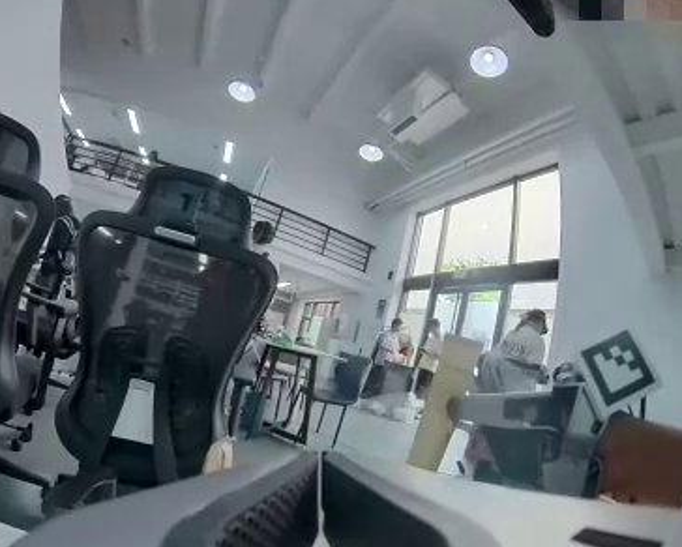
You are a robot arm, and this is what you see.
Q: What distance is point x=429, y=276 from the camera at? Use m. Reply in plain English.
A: From the viewpoint of this photo, point x=429, y=276 is 5.319 m away.
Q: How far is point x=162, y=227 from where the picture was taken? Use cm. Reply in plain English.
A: Relative to the camera, point x=162, y=227 sits at a depth of 54.9 cm.
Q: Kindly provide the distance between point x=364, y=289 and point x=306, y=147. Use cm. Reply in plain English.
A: Point x=364, y=289 and point x=306, y=147 are 337.9 cm apart.
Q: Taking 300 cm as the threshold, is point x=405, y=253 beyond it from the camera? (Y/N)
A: Y
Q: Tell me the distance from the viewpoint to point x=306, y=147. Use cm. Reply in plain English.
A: The camera is separated from point x=306, y=147 by 590.6 cm.
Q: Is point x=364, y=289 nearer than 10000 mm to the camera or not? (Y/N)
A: Y
